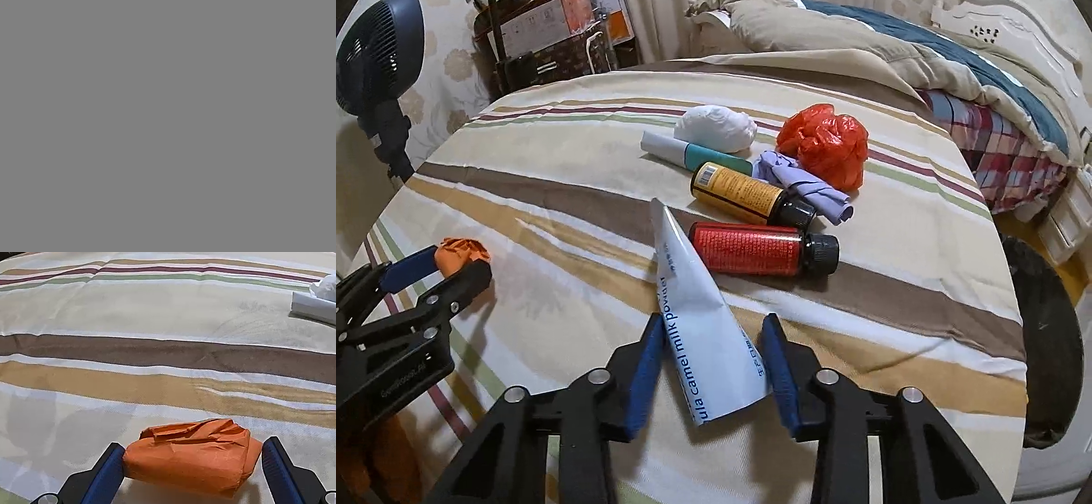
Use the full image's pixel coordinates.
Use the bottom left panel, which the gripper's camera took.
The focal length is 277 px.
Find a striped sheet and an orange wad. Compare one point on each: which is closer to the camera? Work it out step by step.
Striped sheet: pixel (100, 326), depth: about 22.1 cm
Orange wad: pixel (193, 462), depth: about 10.5 cm
Depths: 10.5 < 22.1
Answer: orange wad
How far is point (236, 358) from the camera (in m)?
0.187
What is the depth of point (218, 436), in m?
0.109
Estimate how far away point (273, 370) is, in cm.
17.8
